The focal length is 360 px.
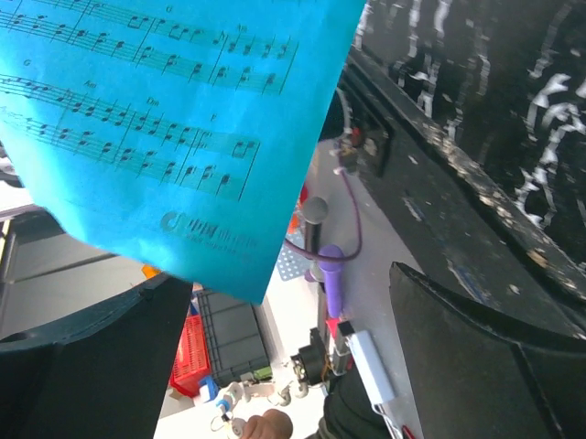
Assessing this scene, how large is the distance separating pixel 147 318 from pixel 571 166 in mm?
224

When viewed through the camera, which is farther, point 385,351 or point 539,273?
point 385,351

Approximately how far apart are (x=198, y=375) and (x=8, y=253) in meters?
2.301

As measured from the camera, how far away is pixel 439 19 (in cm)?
26.2

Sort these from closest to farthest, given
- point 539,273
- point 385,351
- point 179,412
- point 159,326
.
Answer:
point 159,326, point 539,273, point 385,351, point 179,412

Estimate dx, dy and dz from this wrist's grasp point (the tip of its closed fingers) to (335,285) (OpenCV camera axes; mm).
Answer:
(83, 102, 550)

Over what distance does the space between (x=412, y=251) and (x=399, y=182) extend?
0.255 feet

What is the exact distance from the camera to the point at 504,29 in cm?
21.2

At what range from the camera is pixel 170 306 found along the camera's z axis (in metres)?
0.124

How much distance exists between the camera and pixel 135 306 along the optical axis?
0.097 meters

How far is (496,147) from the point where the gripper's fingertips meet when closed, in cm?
18.3

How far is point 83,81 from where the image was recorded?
15.3 cm

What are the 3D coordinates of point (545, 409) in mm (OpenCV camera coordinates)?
(42, 31, 60)

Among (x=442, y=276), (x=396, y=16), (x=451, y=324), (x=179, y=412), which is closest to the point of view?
(x=451, y=324)

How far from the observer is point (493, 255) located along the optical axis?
28.0 cm

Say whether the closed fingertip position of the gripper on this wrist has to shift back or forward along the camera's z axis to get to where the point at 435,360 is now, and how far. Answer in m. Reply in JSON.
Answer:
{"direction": "back", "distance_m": 0.047}

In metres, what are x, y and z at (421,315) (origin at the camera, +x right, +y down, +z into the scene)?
(0.040, 0.029, 0.112)

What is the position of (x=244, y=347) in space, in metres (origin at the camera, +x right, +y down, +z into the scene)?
(-0.297, 0.766, 2.198)

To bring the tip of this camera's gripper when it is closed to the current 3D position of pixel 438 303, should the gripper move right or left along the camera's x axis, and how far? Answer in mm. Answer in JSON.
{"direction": "right", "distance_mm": 42}

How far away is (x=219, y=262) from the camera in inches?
5.28

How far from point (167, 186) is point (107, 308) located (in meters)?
0.059

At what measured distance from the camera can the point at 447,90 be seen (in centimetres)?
27.5

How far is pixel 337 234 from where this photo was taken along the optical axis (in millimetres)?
659

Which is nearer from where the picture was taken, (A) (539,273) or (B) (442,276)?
(A) (539,273)

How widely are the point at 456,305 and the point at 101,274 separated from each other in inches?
133.75

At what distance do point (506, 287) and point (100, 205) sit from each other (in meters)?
0.281

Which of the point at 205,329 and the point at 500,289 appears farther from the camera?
the point at 205,329
